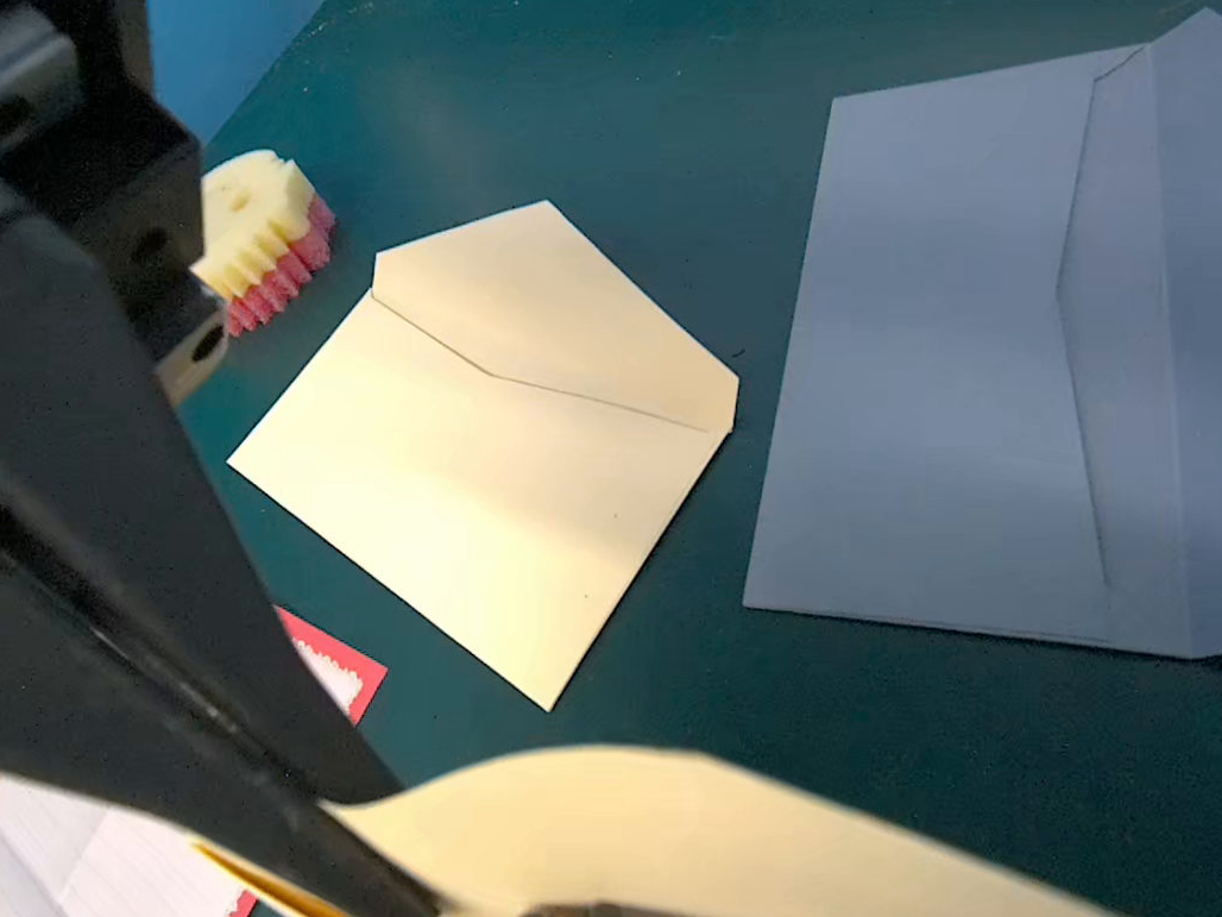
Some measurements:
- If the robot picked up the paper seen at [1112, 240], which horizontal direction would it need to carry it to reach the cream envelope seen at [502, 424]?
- left
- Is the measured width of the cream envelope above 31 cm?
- no
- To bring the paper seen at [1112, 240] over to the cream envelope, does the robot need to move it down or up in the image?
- down
